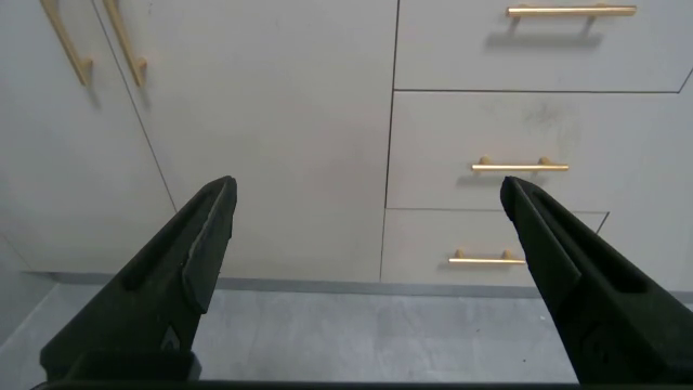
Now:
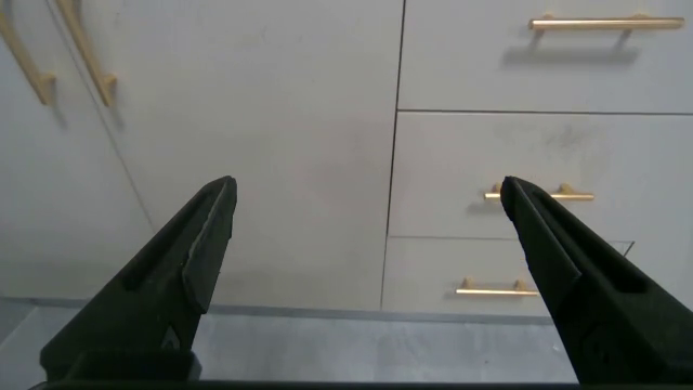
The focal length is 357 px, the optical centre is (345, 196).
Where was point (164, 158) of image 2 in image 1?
[185, 136]
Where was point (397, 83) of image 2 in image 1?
[394, 65]
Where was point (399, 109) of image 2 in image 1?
[395, 89]
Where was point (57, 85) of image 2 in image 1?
[94, 68]
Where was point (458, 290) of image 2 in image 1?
[451, 259]
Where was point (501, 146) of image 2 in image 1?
[486, 122]
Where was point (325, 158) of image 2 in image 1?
[330, 134]
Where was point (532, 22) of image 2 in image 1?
[508, 9]
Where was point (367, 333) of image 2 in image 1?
[368, 306]
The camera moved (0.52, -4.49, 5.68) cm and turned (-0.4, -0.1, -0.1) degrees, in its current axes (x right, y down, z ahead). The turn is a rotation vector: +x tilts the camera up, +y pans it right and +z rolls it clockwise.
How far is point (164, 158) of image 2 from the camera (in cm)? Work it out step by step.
Same point in image 1: (185, 136)
Lens distortion: small
Without the rotation = (185, 136) rotated by (0.4, 0.1, 0.1) degrees = (186, 133)
Disparity in y = 133 - 158 = -25 px
Pixels from centre = 133 - 196 = -63 px
Depth = (focal length · move down - pixels from centre · move ahead) / disparity = (357 · (-4.49) - (-63) · 5.68) / (-25) = (-1602.93 - (-357.84)) / (-25) = -1245.09 / (-25) = 49.8 cm
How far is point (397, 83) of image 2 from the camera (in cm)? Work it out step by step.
Same point in image 1: (394, 65)
Lens distortion: small
Without the rotation = (394, 65) rotated by (0.4, 0.1, 0.1) degrees = (395, 62)
Disparity in y = 62 - 83 = -21 px
Pixels from centre = 62 - 196 = -134 px
Depth = (focal length · move down - pixels from centre · move ahead) / disparity = (357 · (-4.49) - (-134) · 5.68) / (-21) = (-1602.93 - (-761.12)) / (-21) = -841.81 / (-21) = 40.1 cm
